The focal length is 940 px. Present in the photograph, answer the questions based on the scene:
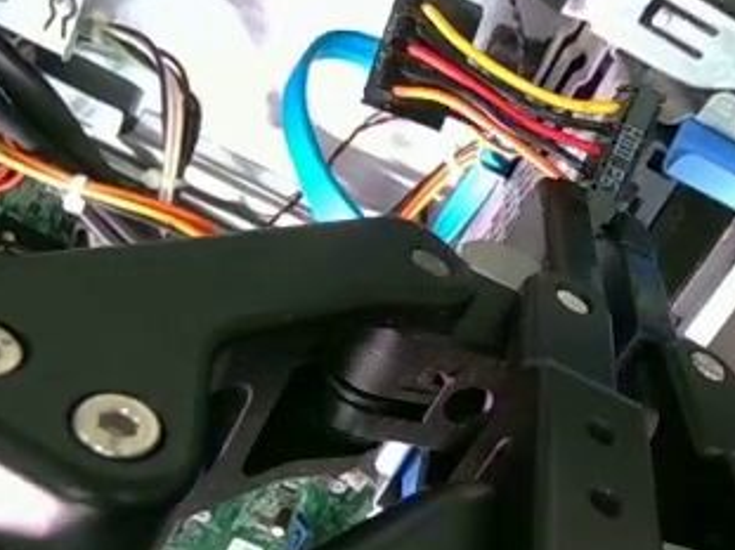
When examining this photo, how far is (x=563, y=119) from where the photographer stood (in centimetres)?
16.4

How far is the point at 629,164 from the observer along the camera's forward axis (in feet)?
0.519

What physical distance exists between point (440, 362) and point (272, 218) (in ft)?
0.789

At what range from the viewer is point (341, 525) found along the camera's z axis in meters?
0.379

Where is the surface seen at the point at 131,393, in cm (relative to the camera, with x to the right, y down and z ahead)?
(-1.8, 0.9, 7.7)

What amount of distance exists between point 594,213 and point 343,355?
6.7cm

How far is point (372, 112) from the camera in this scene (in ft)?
1.063

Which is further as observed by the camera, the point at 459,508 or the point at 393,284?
the point at 393,284

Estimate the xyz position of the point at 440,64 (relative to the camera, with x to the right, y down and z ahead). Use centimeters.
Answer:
(1.3, -3.7, 16.4)

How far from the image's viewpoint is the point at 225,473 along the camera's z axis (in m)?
0.100

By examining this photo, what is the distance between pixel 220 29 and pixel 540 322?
23.3 cm

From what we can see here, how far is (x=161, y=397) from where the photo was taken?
0.255ft

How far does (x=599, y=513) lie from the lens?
0.079m

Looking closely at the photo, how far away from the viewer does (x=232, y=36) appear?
0.320m

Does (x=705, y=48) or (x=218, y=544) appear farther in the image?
(x=218, y=544)

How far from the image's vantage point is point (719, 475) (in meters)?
0.097

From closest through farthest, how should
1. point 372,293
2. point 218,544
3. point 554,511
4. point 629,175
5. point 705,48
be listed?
point 554,511 < point 372,293 < point 705,48 < point 629,175 < point 218,544

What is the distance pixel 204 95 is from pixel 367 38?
148 mm

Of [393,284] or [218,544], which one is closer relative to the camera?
[393,284]

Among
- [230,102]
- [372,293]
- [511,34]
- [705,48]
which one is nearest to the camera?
[372,293]

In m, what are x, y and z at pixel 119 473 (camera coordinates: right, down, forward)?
(-0.017, 0.014, 0.070)

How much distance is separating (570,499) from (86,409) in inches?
1.56

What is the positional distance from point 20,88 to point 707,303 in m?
0.161
